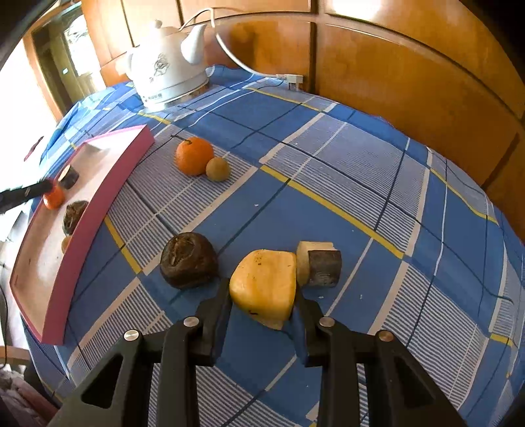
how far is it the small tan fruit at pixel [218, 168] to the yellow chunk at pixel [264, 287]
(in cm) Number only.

12.8

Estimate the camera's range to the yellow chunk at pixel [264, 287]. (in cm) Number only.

10.0

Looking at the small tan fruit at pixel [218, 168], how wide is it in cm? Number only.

2.4

